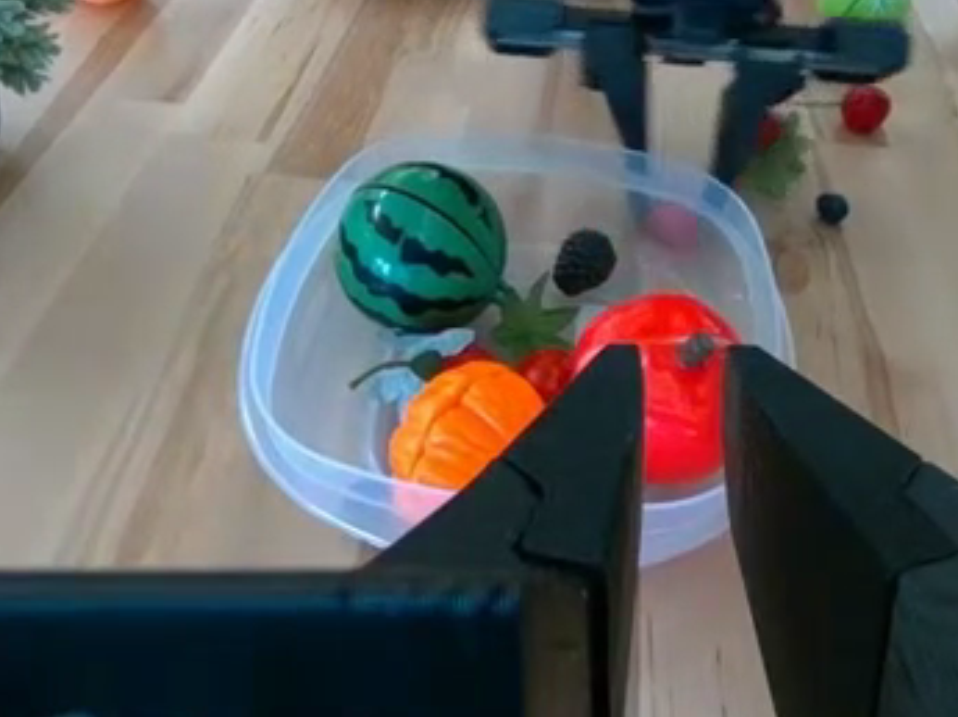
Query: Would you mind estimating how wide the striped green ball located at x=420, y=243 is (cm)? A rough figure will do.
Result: 6 cm
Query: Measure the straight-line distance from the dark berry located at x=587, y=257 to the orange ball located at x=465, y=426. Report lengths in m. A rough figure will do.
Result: 0.11 m
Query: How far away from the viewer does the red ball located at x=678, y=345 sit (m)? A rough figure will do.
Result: 0.27 m
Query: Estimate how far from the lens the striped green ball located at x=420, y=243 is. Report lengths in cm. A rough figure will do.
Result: 31 cm
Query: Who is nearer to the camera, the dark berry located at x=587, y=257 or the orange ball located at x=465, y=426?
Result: the orange ball
